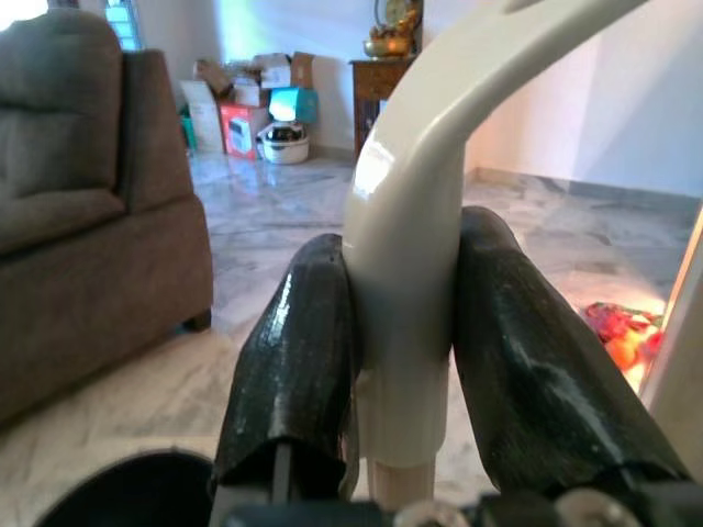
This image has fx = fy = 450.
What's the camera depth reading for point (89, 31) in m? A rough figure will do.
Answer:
0.93 m.
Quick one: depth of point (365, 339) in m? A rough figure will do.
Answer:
0.08 m.
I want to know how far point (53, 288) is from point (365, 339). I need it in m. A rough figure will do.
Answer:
1.06 m.
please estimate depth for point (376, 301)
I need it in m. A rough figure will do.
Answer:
0.08 m.
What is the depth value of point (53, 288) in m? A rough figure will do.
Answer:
0.94 m.
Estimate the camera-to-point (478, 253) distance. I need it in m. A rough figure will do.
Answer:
0.07 m.
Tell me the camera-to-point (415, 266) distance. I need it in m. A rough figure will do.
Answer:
0.07 m.
